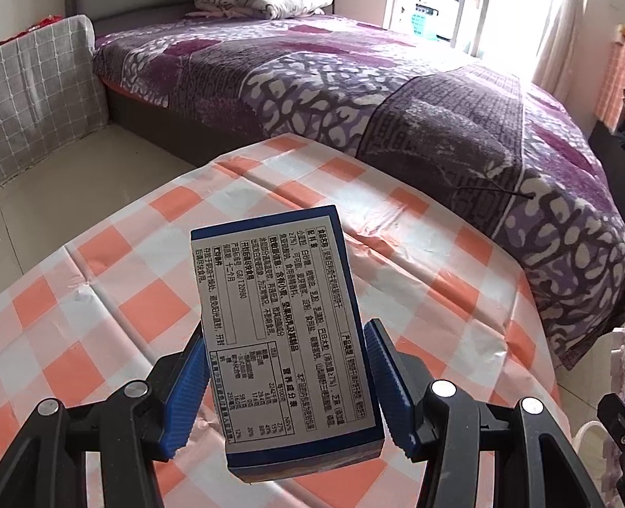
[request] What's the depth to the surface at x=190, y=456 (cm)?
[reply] 20 centimetres
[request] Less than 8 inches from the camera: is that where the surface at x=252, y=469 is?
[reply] yes
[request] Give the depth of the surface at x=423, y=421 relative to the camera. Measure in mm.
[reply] 68 millimetres
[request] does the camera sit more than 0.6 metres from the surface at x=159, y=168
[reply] yes
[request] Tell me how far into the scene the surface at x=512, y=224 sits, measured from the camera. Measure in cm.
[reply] 42 centimetres
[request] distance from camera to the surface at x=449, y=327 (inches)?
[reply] 12 inches
